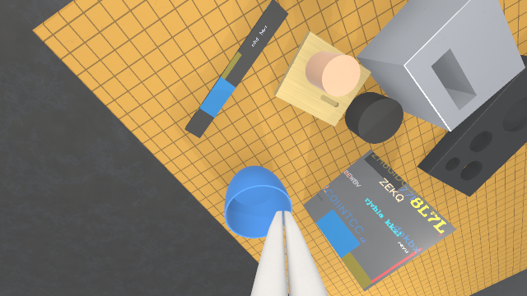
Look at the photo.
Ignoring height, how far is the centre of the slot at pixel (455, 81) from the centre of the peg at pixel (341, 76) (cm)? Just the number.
8.5
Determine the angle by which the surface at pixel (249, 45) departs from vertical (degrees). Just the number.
90
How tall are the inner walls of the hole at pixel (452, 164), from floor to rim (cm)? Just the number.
0.9
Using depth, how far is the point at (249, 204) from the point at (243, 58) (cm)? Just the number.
16.3
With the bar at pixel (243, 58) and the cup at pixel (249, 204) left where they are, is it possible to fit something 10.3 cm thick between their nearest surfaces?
No.
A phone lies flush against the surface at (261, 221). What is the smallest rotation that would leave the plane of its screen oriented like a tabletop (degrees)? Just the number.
85
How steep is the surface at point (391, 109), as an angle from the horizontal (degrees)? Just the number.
0
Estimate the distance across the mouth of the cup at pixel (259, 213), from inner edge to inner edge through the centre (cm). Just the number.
6.5
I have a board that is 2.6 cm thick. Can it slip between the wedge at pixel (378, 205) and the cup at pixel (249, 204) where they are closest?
Yes.
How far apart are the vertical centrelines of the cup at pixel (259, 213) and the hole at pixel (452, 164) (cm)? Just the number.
24.5
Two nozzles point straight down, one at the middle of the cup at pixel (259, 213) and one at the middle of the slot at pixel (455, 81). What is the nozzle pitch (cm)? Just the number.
19.6
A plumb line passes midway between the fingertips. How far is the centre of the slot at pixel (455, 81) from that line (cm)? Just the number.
15.9
